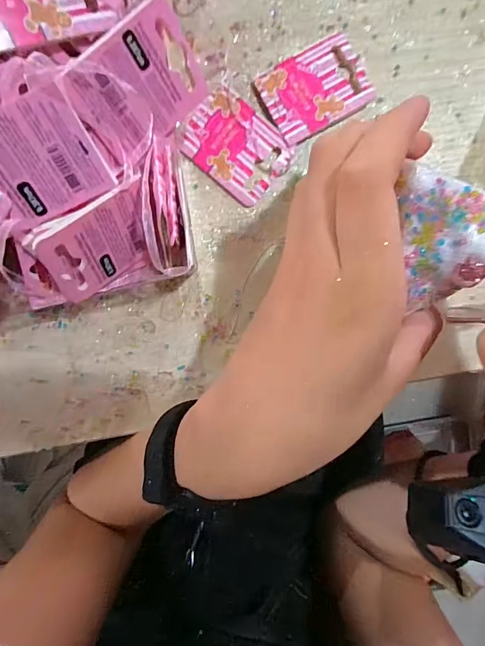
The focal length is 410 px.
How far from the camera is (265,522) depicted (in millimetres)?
346

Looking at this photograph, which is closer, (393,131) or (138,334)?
(393,131)

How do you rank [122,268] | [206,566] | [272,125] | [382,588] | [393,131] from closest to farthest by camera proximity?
[393,131]
[122,268]
[272,125]
[382,588]
[206,566]

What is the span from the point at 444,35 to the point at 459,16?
14 mm

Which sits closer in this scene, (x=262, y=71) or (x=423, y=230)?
(x=423, y=230)

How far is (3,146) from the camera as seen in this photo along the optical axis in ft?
0.543

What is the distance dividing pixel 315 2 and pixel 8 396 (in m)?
0.297

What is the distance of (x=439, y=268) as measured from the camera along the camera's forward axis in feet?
0.545

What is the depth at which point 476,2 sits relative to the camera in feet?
0.787

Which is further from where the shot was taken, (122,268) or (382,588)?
(382,588)

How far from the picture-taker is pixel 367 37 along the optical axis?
0.240 m

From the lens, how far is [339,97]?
0.769 feet

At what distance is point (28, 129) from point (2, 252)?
0.054 m

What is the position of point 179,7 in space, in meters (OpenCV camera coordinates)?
(-0.036, -0.179, 0.232)

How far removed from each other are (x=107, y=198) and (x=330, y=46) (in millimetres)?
161

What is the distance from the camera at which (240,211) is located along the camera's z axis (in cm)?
24.5

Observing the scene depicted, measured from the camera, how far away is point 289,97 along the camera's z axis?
0.234m

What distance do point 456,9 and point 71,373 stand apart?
1.038 ft

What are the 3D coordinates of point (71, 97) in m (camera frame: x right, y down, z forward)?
(-0.069, -0.091, 0.165)

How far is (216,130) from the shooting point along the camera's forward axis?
0.236m

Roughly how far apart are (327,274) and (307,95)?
0.147 meters

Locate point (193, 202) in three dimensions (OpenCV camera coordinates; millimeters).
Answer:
(-29, -72, 243)

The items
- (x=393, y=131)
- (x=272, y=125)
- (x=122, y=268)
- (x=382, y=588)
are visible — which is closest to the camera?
(x=393, y=131)
